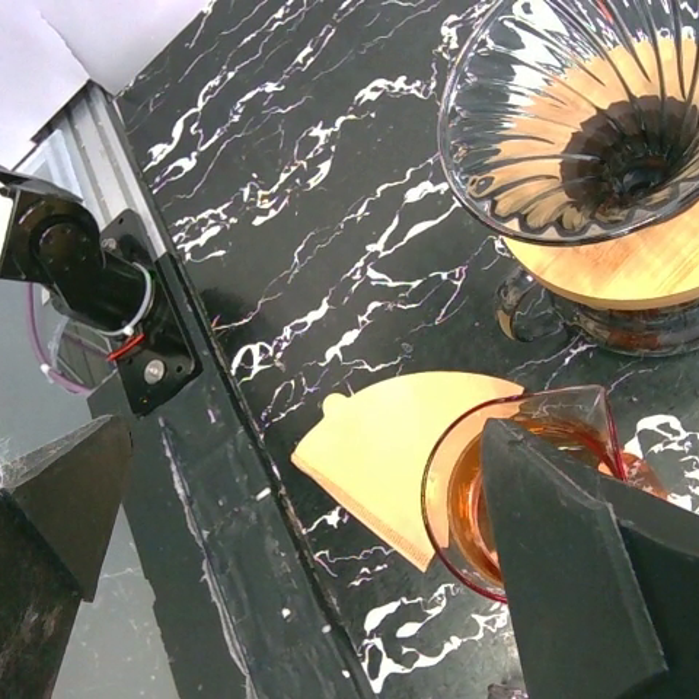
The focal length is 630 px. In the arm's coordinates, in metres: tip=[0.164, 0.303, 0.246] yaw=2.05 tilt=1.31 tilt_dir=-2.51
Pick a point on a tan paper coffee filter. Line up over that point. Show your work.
Tan paper coffee filter: at (364, 452)
Where the gripper would land: (452, 499)
Error right in the picture ≈ -0.093 m
Error up in the picture ≈ 0.056 m
Picture right, in the arm's axes = (cos(yaw), sin(yaw)) = (cos(2.05), sin(2.05)) = (-0.461, 0.887)
Picture up, in the arm's axes = (-sin(yaw), cos(yaw)) = (-0.887, -0.461)
Move = error right × picture right + error up × picture up = -0.093 × (-0.461, 0.887) + 0.056 × (-0.887, -0.461) = (-0.007, -0.108) m
New position = tip + move = (0.164, 0.303) + (-0.007, -0.108) = (0.157, 0.195) m
Distance to move = √((-0.007)² + (-0.108)²) = 0.108 m
Already lined up (within 0.02 m)? 0.108 ≥ 0.02, so no
